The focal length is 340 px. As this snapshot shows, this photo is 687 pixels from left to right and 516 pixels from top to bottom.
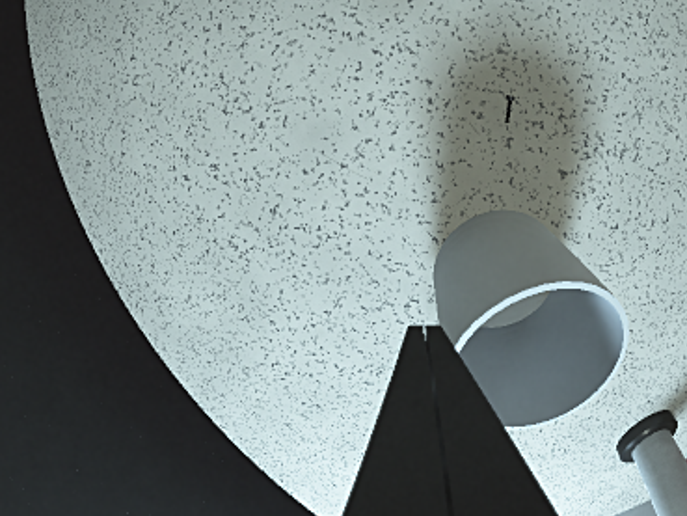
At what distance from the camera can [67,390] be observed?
0.29m

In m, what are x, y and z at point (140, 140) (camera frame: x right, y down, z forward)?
(-0.160, -0.089, 0.218)

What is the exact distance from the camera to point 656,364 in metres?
0.22

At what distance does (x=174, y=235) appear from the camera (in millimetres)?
246

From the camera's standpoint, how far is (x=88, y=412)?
1.015 feet

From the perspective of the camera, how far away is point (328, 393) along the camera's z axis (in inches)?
11.31

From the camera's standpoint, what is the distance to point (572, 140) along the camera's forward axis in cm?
16.4

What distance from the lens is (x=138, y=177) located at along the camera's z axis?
0.23 meters

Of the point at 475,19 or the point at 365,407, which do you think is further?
the point at 365,407

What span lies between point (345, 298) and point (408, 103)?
0.457 ft

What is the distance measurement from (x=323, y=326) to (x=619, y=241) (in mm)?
234

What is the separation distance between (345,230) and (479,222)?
0.09m

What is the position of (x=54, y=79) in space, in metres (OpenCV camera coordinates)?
(-0.286, -0.167, 0.207)

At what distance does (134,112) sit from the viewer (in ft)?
0.69

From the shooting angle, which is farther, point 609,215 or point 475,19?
point 609,215

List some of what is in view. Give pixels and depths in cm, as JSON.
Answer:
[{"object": "mug", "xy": [535, 334], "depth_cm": 19.7}]

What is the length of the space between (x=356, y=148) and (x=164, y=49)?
0.16 m

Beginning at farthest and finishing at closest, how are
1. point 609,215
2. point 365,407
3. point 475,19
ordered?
1. point 365,407
2. point 609,215
3. point 475,19
